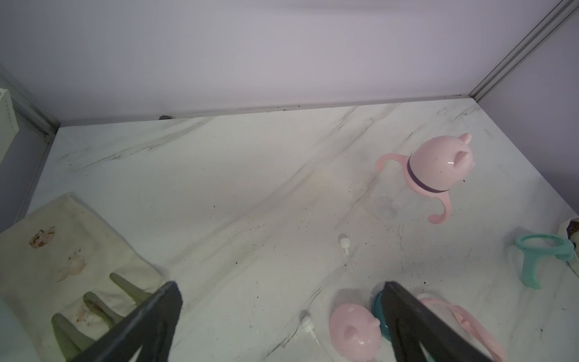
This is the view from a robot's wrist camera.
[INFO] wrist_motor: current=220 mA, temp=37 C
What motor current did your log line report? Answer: The log line reported a motor current of 220 mA.
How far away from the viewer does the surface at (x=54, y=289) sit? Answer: about 28.4 centimeters
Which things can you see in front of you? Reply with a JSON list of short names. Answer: ["marble-patterned white table", "pink rounded object with ear-like bumps", "small pink rounded object", "teal object with a ring-shaped top", "beige cloth", "green finger-like prongs", "dark gripper fingers", "pale wall panels"]
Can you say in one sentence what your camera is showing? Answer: My camera looks over a white marble-patterned table with pink and teal objects on the right, a beige cloth on the left, and dark gripper fingers at the bottom edge.
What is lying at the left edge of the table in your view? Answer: It is a beige cloth with some brownish markings on it.
